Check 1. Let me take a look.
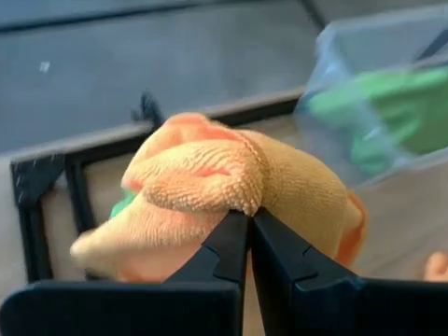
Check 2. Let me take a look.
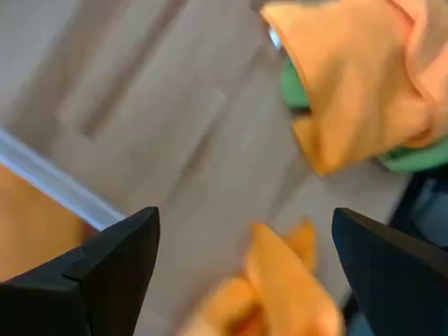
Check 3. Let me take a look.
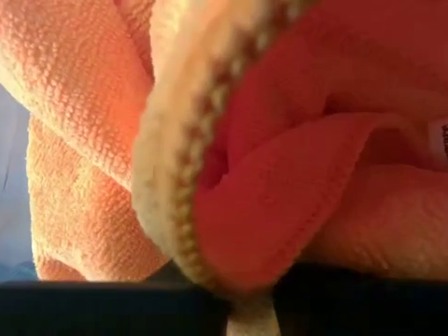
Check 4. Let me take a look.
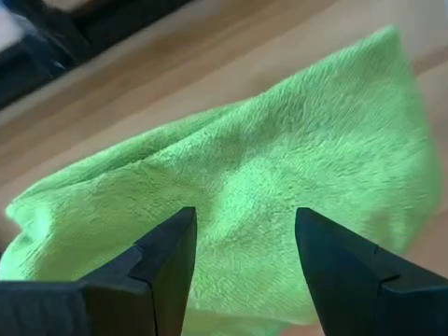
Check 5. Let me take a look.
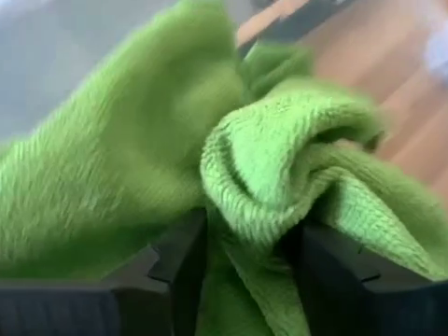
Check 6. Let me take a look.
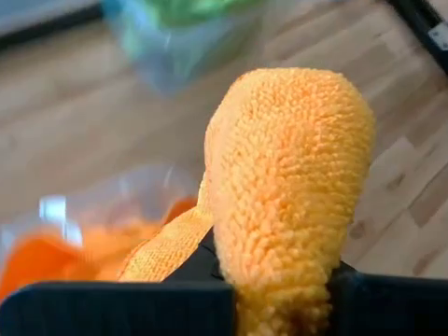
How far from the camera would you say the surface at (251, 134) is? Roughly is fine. ~8 centimeters
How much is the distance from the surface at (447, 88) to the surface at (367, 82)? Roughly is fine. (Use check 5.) ~9 centimeters
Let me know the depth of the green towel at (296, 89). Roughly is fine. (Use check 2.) ~31 centimeters
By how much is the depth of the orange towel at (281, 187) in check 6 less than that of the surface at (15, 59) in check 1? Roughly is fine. 124 centimeters
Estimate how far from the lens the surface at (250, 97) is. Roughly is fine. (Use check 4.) ~18 centimeters
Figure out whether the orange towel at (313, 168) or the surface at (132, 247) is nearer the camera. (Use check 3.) the orange towel at (313, 168)
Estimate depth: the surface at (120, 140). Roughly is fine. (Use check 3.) ~9 centimeters
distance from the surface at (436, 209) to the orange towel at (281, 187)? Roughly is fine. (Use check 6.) ~57 centimeters
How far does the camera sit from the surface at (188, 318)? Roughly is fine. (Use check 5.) ~7 centimeters
